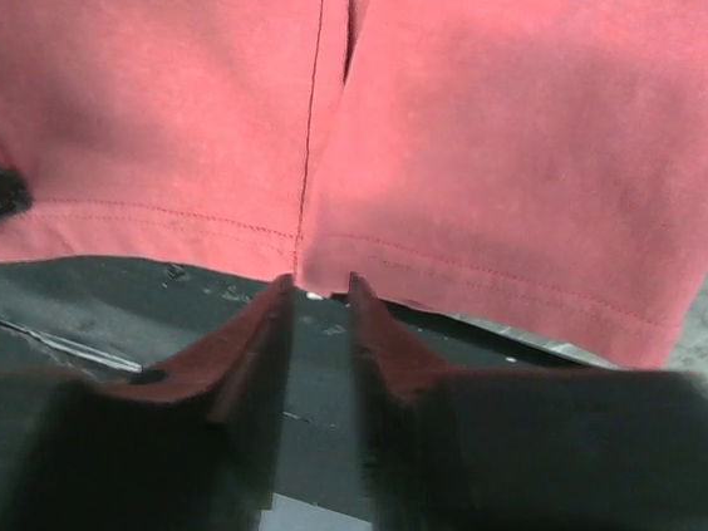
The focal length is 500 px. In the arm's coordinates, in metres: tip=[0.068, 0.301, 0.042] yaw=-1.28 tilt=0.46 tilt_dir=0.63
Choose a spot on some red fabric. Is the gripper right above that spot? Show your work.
Red fabric: at (512, 162)
Where the gripper would land: (335, 250)
Error right in the picture ~ 0.057 m
Error up in the picture ~ 0.032 m
Picture right, in the arm's axes = (cos(yaw), sin(yaw)) = (cos(-1.28), sin(-1.28)) = (0.287, -0.958)
Picture up, in the arm's axes = (-sin(yaw), cos(yaw)) = (0.958, 0.287)
Move = error right * picture right + error up * picture up = 0.057 * (0.287, -0.958) + 0.032 * (0.958, 0.287) = (0.047, -0.045) m
New position = tip + move = (0.068, 0.301) + (0.047, -0.045) = (0.115, 0.256) m
Distance to move = sqrt(0.047**2 + (-0.045)**2) = 0.065 m
Lined up (within 0.02 m)? 0.065 >= 0.02, so no
